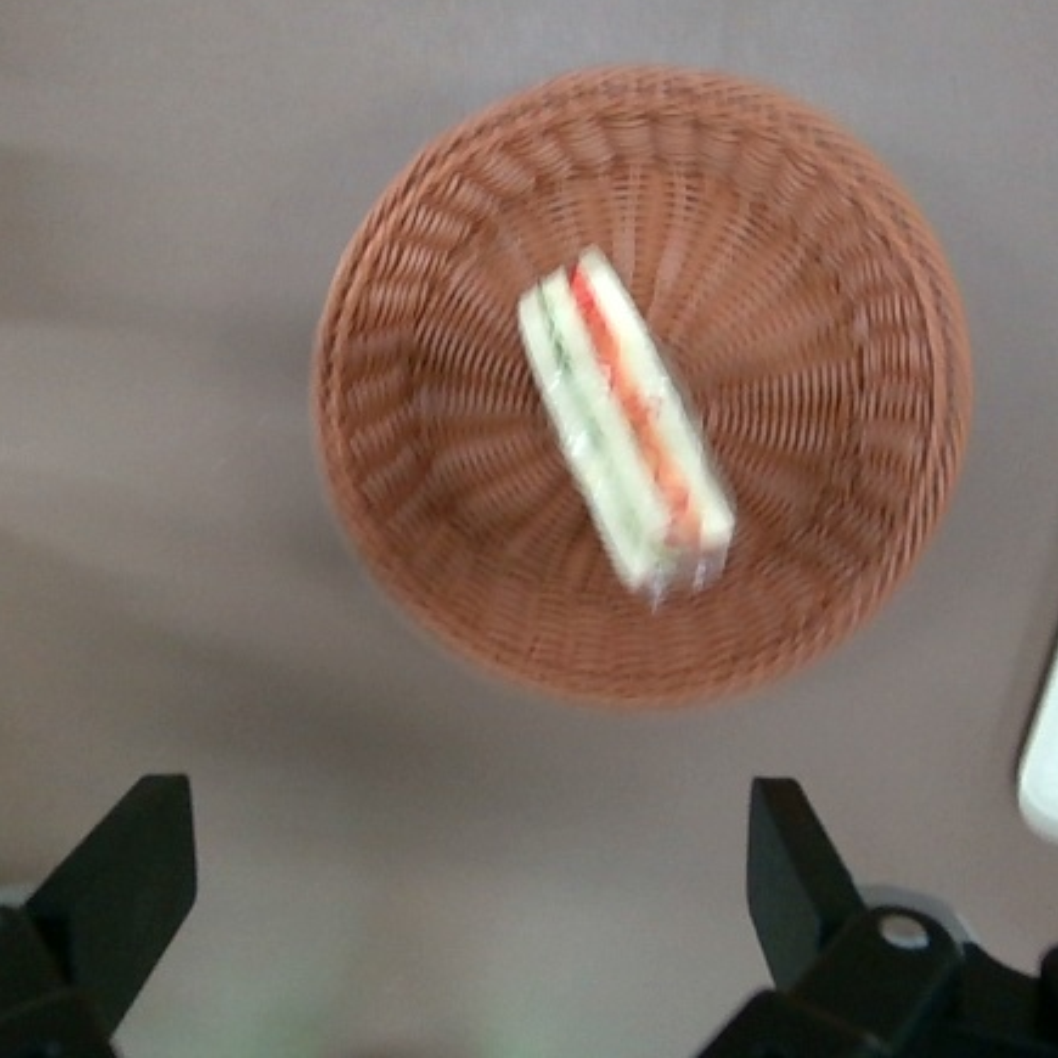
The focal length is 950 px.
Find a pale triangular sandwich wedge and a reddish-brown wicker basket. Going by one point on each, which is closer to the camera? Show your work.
Pale triangular sandwich wedge: pixel (626, 424), depth ≈ 38.1 cm
Reddish-brown wicker basket: pixel (421, 259), depth ≈ 43.3 cm
Depths: 38.1 < 43.3
Closer: pale triangular sandwich wedge
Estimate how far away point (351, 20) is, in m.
0.43
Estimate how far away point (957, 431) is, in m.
0.41
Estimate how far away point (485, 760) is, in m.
0.54
